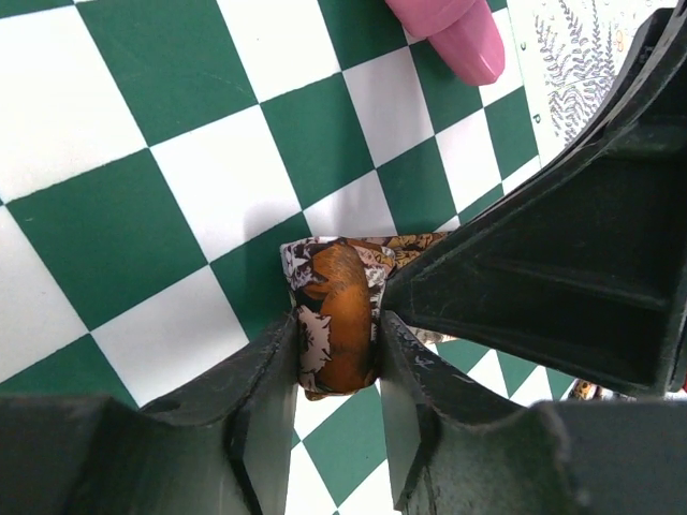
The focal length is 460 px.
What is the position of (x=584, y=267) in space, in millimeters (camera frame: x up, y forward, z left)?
(-3, 123, -65)

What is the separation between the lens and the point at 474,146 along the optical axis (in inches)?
8.41

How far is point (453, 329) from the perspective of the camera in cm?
14.1

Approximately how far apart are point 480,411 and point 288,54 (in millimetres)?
126

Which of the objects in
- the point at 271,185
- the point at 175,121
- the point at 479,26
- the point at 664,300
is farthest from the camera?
the point at 479,26

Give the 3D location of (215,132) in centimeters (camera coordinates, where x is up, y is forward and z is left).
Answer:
(3.7, 13.8, 3.8)

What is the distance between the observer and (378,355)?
0.135 metres

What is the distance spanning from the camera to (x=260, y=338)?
0.371ft

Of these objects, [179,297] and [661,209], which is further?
[179,297]

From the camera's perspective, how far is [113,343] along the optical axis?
0.125 metres

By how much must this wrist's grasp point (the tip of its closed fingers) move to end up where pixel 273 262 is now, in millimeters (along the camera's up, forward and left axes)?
(19, 4, 21)

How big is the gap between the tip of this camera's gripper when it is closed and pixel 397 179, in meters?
0.067

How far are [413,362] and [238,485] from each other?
46 millimetres

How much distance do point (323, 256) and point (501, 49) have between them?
0.394ft

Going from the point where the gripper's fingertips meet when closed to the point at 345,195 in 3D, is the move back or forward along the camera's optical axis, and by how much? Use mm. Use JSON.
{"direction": "forward", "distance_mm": 20}

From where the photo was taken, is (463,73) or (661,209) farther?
(463,73)

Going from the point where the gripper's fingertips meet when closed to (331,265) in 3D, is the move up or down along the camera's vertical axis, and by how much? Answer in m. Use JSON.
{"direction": "up", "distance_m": 0.018}

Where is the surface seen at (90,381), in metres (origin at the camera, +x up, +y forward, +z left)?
(-0.033, 0.122, 0.067)

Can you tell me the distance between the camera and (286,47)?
15.0 centimetres

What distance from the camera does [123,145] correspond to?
0.123 metres

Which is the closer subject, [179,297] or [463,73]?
[179,297]

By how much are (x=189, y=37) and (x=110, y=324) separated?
0.083m

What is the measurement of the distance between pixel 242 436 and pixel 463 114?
0.183m

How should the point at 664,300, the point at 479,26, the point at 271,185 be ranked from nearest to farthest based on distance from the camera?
the point at 664,300
the point at 271,185
the point at 479,26

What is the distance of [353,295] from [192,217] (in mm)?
53

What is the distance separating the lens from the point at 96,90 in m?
0.118

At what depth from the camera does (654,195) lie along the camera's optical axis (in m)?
0.114
